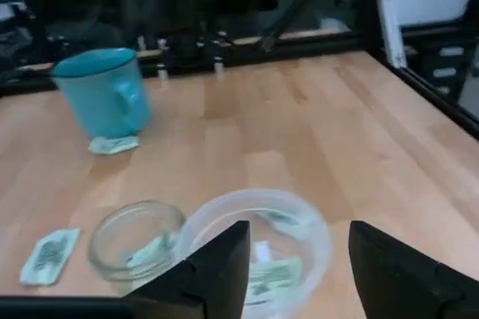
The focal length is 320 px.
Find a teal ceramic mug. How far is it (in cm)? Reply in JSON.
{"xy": [98, 80], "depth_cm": 38.1}
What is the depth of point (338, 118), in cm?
44.8
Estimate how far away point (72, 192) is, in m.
0.358
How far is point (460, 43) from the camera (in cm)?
66.2
